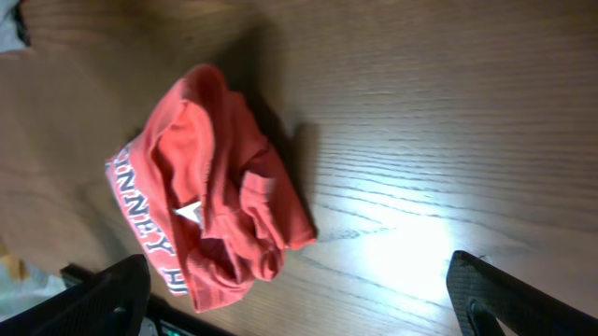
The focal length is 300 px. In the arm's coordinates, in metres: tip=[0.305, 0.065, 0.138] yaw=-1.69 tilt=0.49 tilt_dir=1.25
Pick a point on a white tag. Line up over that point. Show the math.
White tag: at (188, 211)
Spot straight below the gripper: (393, 153)
Gap right in the picture ≈ -0.150 m
Gap up in the picture ≈ -0.055 m
Picture right, in the arm's axes = (cos(yaw), sin(yaw)) = (cos(-1.69), sin(-1.69)) = (-0.119, -0.993)
Picture up, in the arm's axes = (-sin(yaw), cos(yaw)) = (0.993, -0.119)
Move = gap right × picture right + gap up × picture up = -0.150 × (-0.119, -0.993) + (-0.055) × (0.993, -0.119) = (-0.037, 0.155) m
New position = tip + move = (0.305, 0.065) + (-0.037, 0.155) = (0.268, 0.220) m
Distance to move = √((-0.037)² + 0.155²) = 0.159 m
Lined up before moving (within 0.02 m)? 0.159 ≥ 0.02, so no
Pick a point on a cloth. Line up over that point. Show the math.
Cloth: at (200, 159)
Spot straight below the gripper: (393, 153)
Gap right in the picture ≈ -0.125 m
Gap up in the picture ≈ -0.004 m
Picture right, in the arm's axes = (cos(yaw), sin(yaw)) = (cos(-1.69), sin(-1.69)) = (-0.119, -0.993)
Picture up, in the arm's axes = (-sin(yaw), cos(yaw)) = (0.993, -0.119)
Move = gap right × picture right + gap up × picture up = -0.125 × (-0.119, -0.993) + (-0.004) × (0.993, -0.119) = (0.011, 0.125) m
New position = tip + move = (0.305, 0.065) + (0.011, 0.125) = (0.316, 0.190) m
Distance to move = √(0.011² + 0.125²) = 0.125 m
Lined up before moving (within 0.02 m)? 0.125 ≥ 0.02, so no
